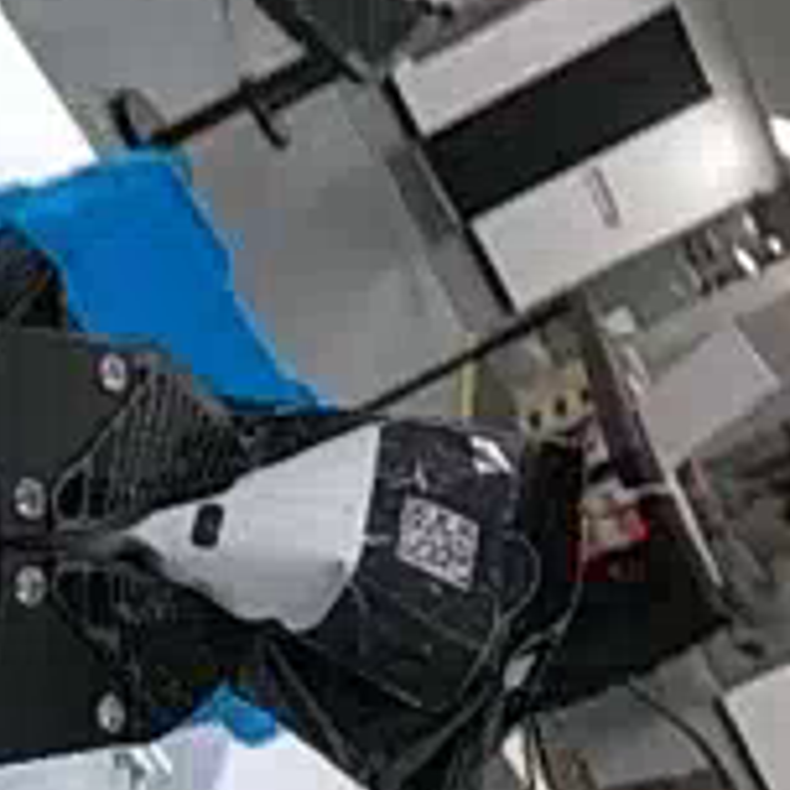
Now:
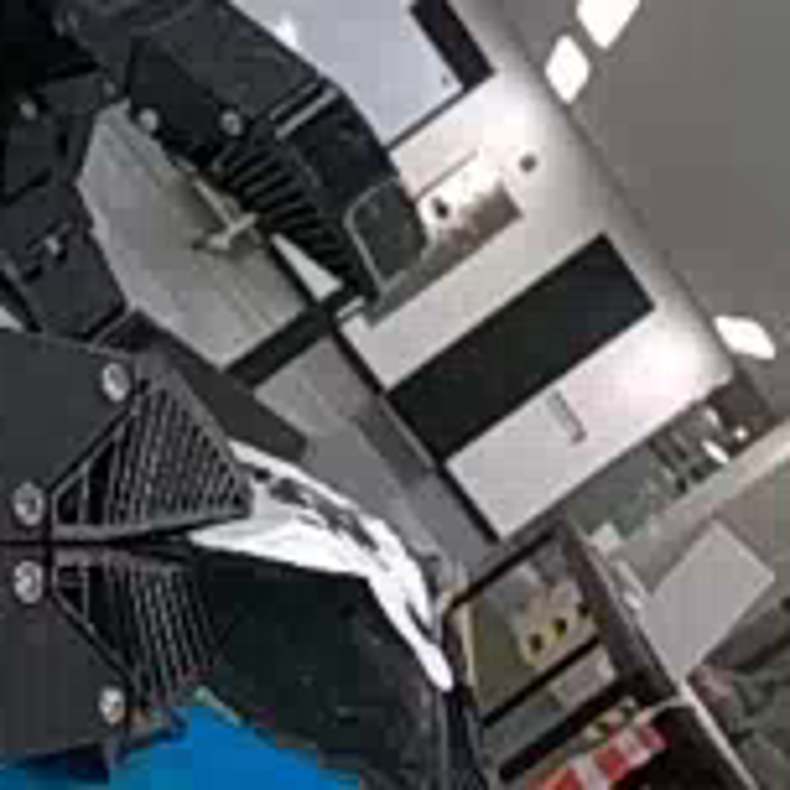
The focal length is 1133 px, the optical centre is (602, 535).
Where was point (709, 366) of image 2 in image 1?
[757, 164]
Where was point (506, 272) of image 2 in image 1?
[568, 28]
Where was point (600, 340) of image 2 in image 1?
[651, 119]
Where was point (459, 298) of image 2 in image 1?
[514, 48]
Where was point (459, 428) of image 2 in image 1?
[491, 189]
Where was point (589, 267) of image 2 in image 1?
[653, 39]
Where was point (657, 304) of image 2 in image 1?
[715, 90]
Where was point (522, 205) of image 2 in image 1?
out of view
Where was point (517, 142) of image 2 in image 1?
out of view
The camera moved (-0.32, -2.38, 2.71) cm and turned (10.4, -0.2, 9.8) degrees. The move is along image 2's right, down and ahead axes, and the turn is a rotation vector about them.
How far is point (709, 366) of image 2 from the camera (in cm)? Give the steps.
Same point in image 1: (757, 164)
Lens distortion: small
Without the rotation = (757, 164) rotated by (-10.4, 0.2, -9.8) degrees = (709, 360)
Shift in y = 360 - 366 = -6 px, too small to triangulate
Depth ≈ 735.1 cm
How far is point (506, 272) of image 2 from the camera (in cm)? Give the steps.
Same point in image 1: (568, 28)
Lens distortion: small
Without the rotation = (568, 28) rotated by (-10.4, 0.2, -9.8) degrees = (510, 270)
Shift in x = 510 - 506 = 4 px, too small to triangulate
Depth ≈ 701.0 cm
